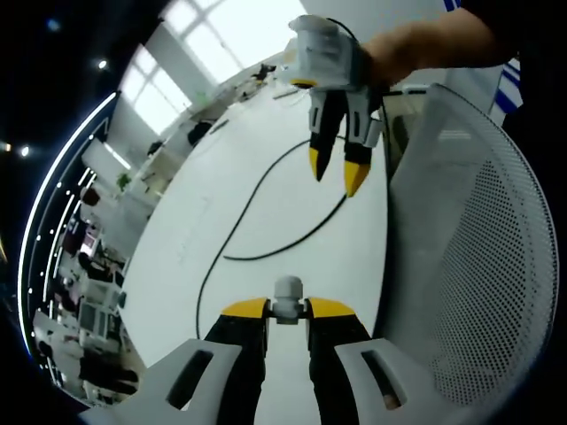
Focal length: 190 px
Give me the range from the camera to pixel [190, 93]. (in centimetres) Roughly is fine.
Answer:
Somewhere near 212 centimetres.
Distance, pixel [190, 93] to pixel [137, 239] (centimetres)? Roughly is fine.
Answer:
~232 centimetres
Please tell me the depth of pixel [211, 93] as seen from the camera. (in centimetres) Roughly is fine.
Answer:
It's about 211 centimetres away.
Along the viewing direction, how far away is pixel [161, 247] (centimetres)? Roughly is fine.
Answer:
About 65 centimetres from the camera.
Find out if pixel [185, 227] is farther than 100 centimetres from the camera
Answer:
nope
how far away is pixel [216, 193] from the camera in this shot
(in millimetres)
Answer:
Its depth is about 634 millimetres.
